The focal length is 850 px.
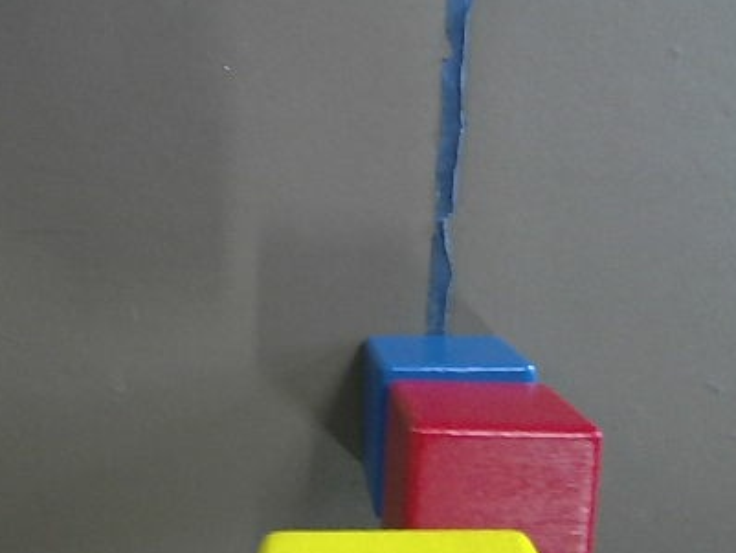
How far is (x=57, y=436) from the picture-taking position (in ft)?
1.008

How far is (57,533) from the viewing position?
312 millimetres

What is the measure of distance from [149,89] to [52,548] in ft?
0.561

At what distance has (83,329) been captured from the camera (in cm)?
30.4

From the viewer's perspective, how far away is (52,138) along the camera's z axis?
29.4 cm

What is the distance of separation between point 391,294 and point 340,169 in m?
0.049

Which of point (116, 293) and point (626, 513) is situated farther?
point (626, 513)

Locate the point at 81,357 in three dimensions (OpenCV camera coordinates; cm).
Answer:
(-10.3, 2.9, 30.5)

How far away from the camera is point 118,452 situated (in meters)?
0.310

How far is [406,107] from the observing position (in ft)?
1.001

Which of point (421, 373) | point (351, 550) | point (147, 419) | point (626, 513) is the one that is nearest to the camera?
point (351, 550)

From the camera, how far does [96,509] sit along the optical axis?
0.312m

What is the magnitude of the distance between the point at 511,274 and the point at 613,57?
86 mm

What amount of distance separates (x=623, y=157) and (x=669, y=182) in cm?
2.0

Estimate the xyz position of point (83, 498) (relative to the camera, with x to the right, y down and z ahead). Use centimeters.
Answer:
(-10.4, 8.1, 31.1)

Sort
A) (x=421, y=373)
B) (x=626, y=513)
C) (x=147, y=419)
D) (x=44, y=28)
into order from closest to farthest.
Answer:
(x=421, y=373) → (x=44, y=28) → (x=147, y=419) → (x=626, y=513)

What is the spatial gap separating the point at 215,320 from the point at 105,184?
6.2cm

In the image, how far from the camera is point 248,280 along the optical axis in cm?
30.7

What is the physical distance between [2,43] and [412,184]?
5.93 inches

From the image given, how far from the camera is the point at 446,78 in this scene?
305mm

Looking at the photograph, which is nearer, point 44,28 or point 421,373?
point 421,373

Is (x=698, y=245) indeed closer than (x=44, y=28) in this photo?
No

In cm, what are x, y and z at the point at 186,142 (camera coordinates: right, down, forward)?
(-6.4, -4.7, 29.9)
